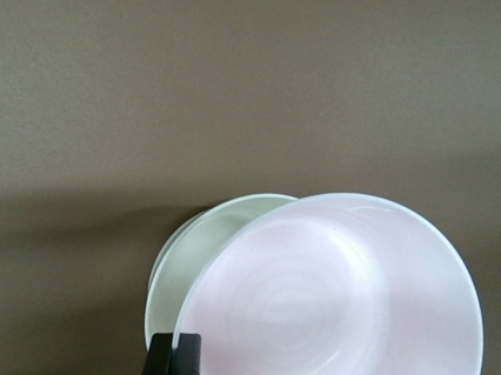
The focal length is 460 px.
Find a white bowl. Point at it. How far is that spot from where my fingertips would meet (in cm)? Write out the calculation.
Where the fingertips would meet: at (175, 360), depth ~ 16.4 cm
White bowl: at (336, 306), depth ~ 19.8 cm
Forward = object depth - fingertip depth = 19.8 - 16.4 = 3.4 cm
Right of the fingertips ~ 6.9 cm
Down from the fingertips ~ -1.1 cm
Total distance = sqrt(forward**2 + right**2 + down**2) = sqrt(3.4**2 + 6.9**2 + (-1.1)**2) = 7.8 cm
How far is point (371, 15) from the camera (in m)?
0.277
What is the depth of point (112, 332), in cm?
24.3
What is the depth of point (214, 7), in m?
0.244
